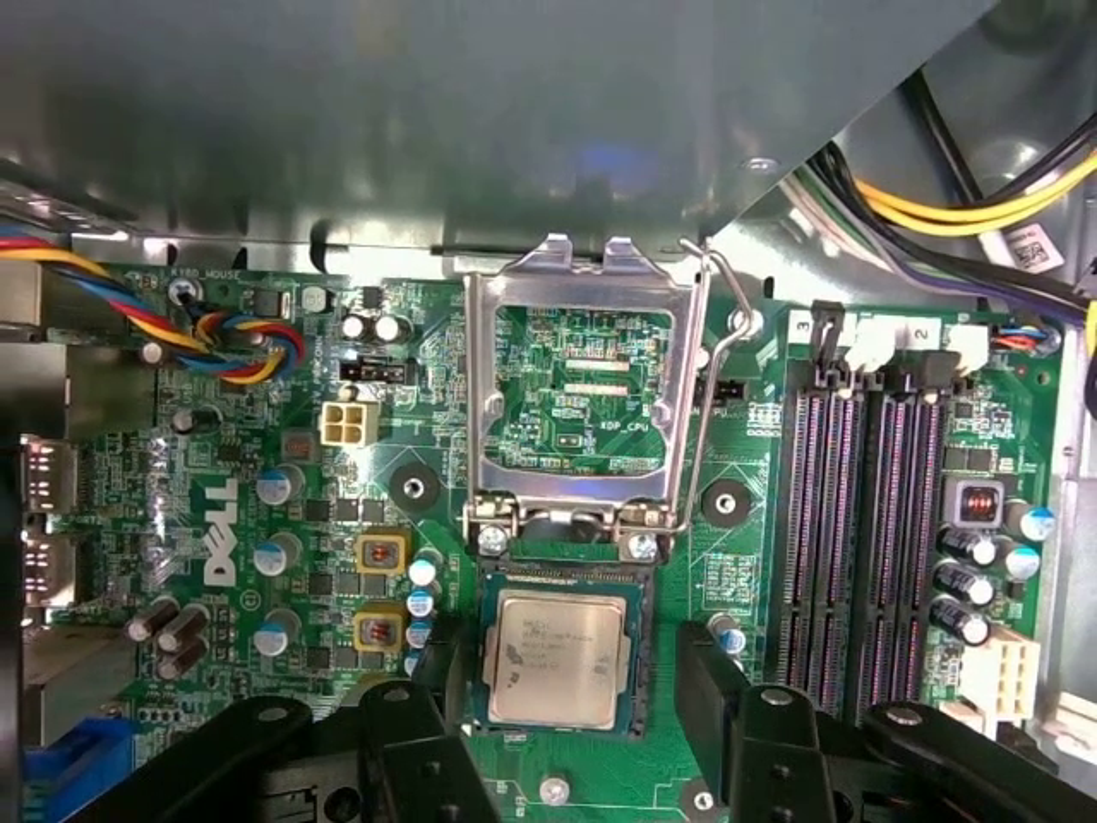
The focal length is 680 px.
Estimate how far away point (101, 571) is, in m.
0.16
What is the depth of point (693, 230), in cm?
13.4
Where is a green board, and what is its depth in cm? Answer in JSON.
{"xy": [146, 504], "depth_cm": 16.3}
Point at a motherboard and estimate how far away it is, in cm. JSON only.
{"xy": [280, 539], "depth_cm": 16.1}
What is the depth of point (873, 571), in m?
0.16
